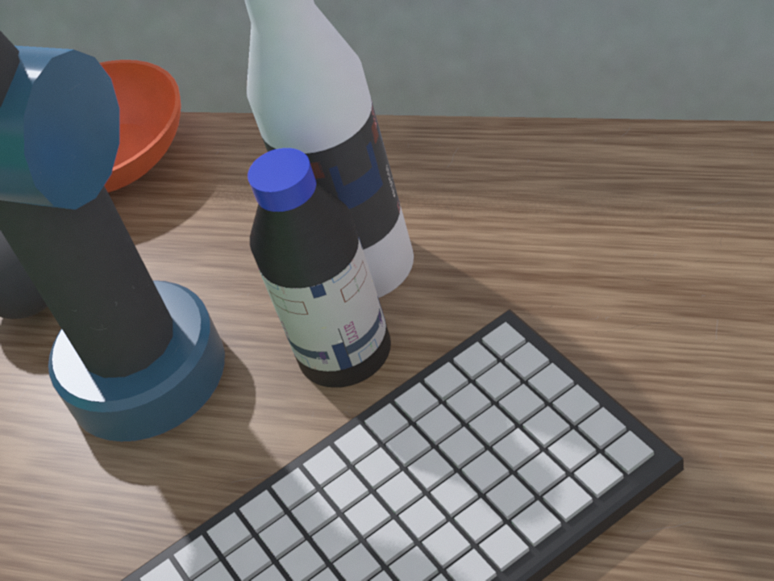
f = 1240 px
I'd like to know how much farther the surface at <144, 0> is than the surface at <256, 142> from where the camera is. Use centimetres. Round it. Leave out the unit. 15
Which is at less depth: the surface at <400, 572> or the surface at <645, 296>? surface at <400, 572>
How far are the surface at <400, 572> and the surface at <513, 453> from each other? Use centimetres. Round it. Leave out the unit. 8
The bottle at <315, 273> is how far from the camera? Use centimetres. Round it. Leave out the unit. 60
